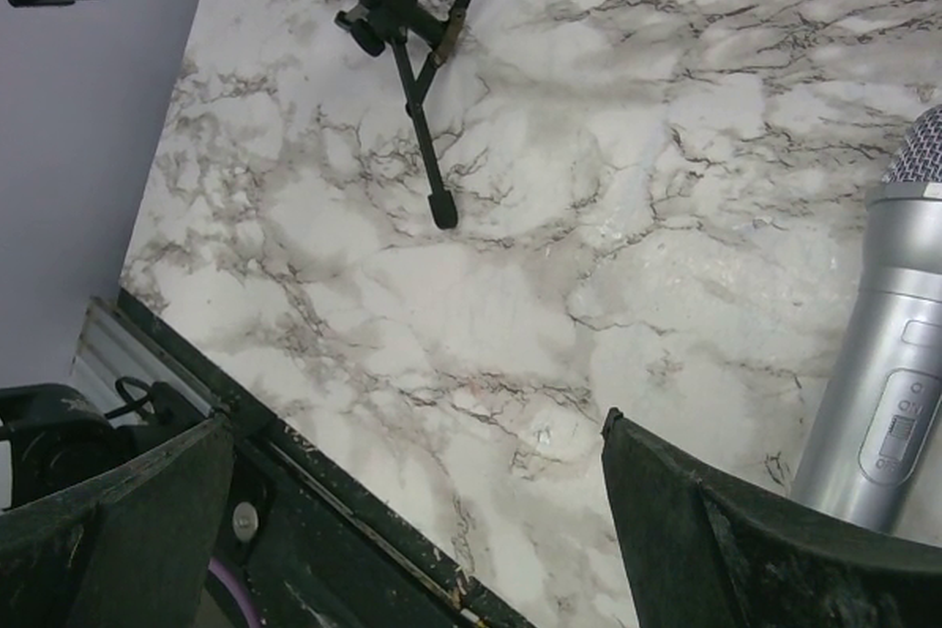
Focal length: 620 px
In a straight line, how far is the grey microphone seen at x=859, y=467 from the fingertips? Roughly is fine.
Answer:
0.15 m.
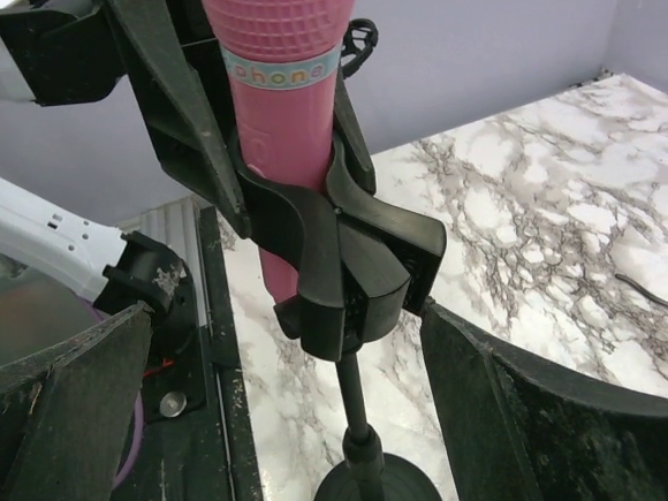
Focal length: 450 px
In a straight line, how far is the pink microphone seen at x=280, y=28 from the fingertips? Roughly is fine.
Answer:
0.08 m.
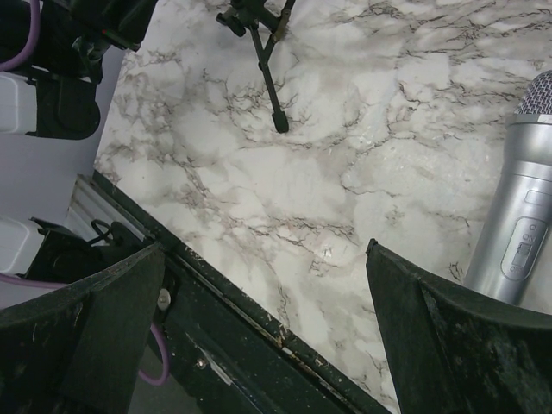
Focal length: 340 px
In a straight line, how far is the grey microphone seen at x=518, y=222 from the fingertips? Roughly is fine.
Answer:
0.15 m.
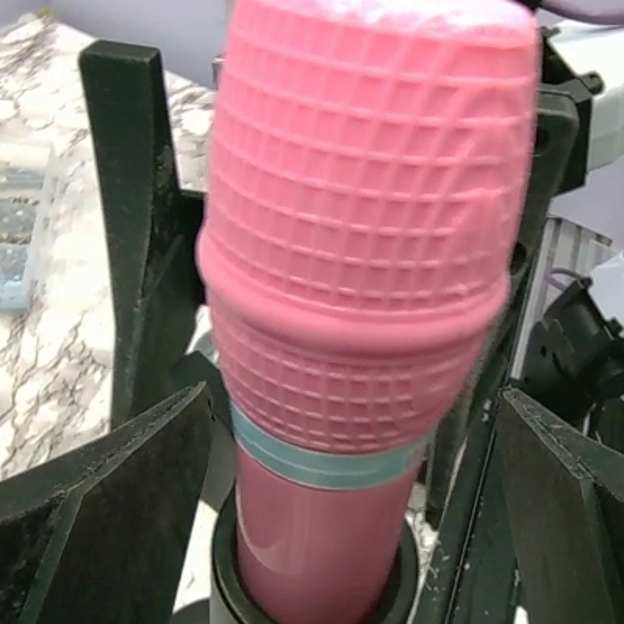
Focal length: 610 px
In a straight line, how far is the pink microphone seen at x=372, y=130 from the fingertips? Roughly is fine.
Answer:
0.09 m.
